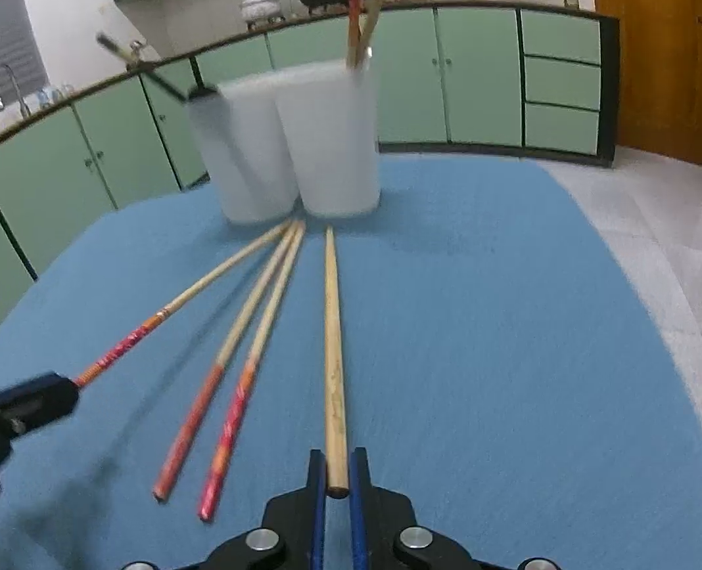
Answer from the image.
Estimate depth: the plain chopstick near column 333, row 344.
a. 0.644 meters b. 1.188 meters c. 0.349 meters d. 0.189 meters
d. 0.189 meters

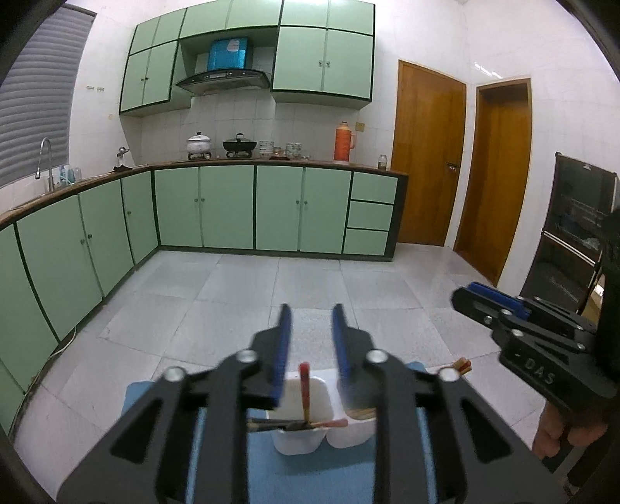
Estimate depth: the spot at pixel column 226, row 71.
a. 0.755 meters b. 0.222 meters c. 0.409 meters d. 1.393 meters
d. 1.393 meters

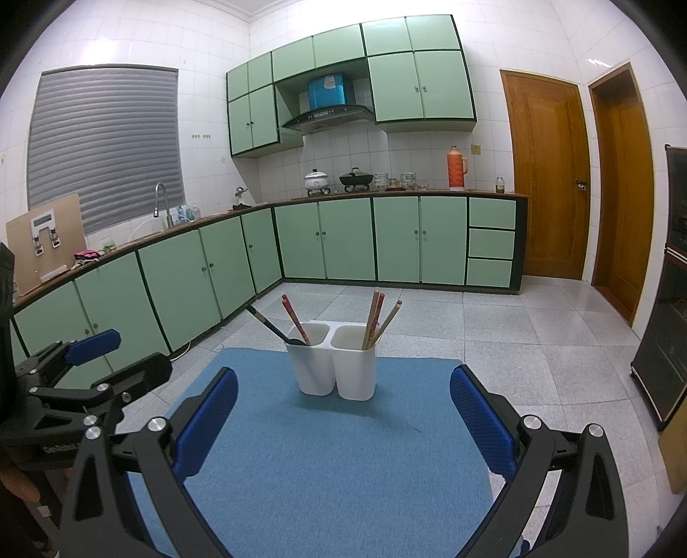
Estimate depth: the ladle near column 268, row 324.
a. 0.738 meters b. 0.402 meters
b. 0.402 meters

